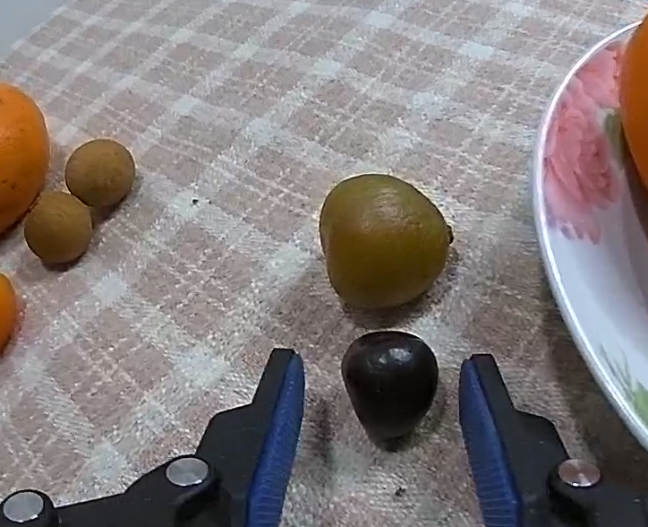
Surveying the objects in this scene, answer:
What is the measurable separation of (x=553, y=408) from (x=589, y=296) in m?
0.033

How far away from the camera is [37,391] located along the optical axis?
15.3 cm

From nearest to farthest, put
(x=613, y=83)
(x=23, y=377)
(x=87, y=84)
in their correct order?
(x=613, y=83) < (x=23, y=377) < (x=87, y=84)

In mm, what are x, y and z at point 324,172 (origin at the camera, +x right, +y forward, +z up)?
(0, 179, 30)

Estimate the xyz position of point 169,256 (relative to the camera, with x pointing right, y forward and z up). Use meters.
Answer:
(-0.050, 0.174, 0.002)

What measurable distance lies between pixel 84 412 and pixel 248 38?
0.179 m

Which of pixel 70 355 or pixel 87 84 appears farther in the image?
pixel 87 84

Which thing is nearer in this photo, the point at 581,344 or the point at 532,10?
the point at 581,344

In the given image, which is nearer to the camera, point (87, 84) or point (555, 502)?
point (555, 502)

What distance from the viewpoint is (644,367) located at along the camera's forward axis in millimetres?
92

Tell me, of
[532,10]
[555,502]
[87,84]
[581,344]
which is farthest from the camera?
[87,84]

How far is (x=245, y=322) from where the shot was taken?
15.3cm

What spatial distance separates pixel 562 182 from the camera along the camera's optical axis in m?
0.117

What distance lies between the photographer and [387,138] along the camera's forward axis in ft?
0.597

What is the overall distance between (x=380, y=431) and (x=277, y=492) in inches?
1.41

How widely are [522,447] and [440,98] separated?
0.139m

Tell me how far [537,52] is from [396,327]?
0.127 m

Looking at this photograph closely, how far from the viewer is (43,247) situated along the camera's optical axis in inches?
6.91

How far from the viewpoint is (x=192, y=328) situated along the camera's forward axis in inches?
6.12

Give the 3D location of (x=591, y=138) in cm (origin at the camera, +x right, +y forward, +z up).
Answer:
(6.8, 12.7, 3.2)

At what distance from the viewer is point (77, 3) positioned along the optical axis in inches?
13.08

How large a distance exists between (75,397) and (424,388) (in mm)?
102

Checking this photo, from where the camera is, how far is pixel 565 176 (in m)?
0.119
